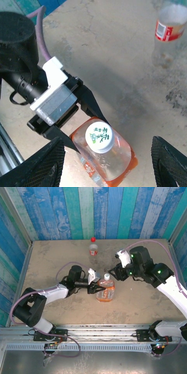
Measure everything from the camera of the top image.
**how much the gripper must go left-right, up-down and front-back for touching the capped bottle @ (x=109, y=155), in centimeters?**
Right by 0.3 cm; down by 8.9 cm; forward by 6.5 cm.

